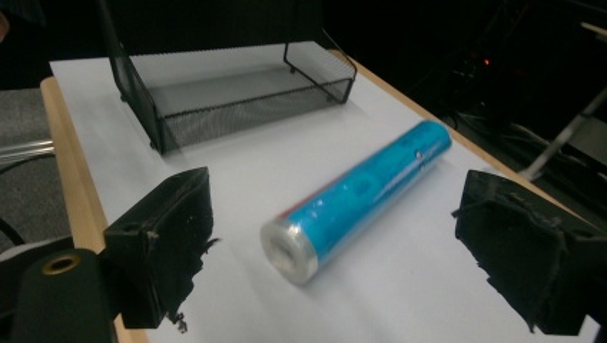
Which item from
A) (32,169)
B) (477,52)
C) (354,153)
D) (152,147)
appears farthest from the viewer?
(477,52)

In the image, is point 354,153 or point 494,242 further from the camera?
point 354,153

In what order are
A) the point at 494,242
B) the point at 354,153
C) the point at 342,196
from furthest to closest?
1. the point at 354,153
2. the point at 342,196
3. the point at 494,242

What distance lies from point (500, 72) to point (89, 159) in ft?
6.843

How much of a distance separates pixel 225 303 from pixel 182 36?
45.8 cm

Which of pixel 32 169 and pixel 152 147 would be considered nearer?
pixel 152 147

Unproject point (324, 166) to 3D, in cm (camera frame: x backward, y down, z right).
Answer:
(-40.9, -0.6, 2.8)

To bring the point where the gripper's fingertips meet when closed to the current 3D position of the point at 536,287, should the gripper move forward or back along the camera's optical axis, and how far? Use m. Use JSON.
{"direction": "back", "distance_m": 0.044}

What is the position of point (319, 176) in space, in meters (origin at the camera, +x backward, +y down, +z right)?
(-0.394, 0.007, 0.021)

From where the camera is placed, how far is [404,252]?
0.334m

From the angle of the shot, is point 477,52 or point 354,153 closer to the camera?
point 354,153

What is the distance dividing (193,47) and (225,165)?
294 mm

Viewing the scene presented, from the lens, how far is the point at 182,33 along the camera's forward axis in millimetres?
527

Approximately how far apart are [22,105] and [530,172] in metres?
2.294

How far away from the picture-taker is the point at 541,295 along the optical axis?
67mm

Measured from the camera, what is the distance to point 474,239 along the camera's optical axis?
0.281ft

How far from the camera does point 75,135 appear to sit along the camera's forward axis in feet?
1.212

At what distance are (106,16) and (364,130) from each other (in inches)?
14.19

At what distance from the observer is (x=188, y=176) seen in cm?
8.2

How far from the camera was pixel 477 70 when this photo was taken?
169.3 cm

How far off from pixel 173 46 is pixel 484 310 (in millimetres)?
579

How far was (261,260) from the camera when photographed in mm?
294

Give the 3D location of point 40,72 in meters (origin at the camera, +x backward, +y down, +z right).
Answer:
(-1.109, -0.356, -0.941)

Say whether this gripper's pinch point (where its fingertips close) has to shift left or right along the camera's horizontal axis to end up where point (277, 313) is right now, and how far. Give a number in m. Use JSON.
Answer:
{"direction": "left", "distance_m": 0.031}

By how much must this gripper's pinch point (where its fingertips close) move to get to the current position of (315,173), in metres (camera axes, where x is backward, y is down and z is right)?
(-0.283, -0.003, 0.007)

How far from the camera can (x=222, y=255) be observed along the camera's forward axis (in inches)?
11.44

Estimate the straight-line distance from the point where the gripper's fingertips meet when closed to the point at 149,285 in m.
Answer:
0.067
